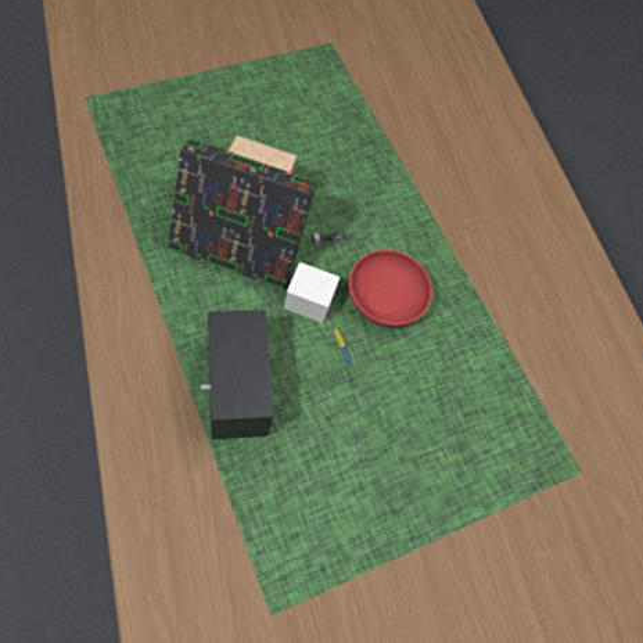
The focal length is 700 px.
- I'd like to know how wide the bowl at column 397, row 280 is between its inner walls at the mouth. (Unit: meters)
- 0.09 m
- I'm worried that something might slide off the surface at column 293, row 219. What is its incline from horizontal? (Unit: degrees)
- 69 degrees
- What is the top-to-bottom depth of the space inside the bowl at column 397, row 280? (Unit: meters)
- 0.03 m
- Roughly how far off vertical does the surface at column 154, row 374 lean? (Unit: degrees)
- 90 degrees
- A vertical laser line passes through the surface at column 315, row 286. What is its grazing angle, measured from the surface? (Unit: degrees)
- 90 degrees
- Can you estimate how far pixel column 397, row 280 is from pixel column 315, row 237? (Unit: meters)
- 0.10 m
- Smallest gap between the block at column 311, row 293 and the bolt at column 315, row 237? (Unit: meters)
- 0.05 m
